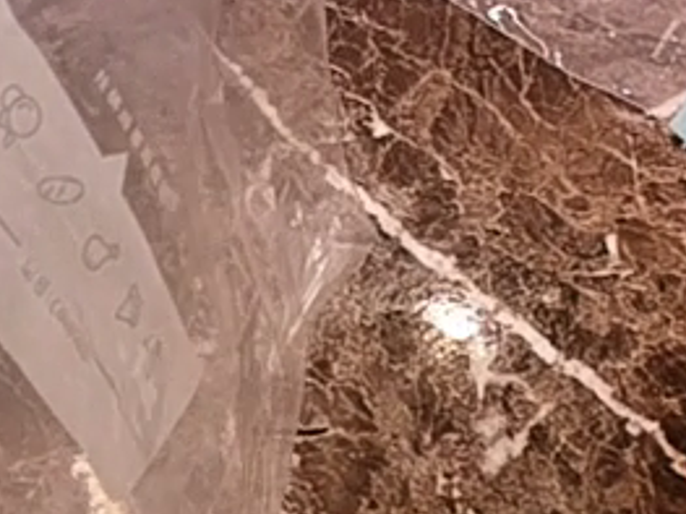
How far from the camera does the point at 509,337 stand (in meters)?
0.271

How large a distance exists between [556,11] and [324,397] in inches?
6.39

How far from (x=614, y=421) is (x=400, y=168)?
11.4 centimetres

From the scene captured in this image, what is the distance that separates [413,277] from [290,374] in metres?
0.050

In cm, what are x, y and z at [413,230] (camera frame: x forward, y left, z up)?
(29.6, -2.3, 0.8)

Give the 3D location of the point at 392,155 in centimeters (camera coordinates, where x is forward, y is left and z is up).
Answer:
(31.3, -1.8, 3.5)

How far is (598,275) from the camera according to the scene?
10.77 inches

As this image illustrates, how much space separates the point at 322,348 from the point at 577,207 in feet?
0.309

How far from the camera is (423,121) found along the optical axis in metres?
0.316

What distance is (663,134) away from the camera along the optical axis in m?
0.290

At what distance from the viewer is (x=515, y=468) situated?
9.89 inches

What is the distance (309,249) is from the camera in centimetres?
30.0

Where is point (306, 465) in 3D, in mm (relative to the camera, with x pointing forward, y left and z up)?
(266, 10, -63)

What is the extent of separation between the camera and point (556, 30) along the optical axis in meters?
0.315

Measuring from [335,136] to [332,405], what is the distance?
0.331 ft

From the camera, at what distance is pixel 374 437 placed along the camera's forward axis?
0.872 feet

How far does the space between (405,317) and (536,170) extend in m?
0.067

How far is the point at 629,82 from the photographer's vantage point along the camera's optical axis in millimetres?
300
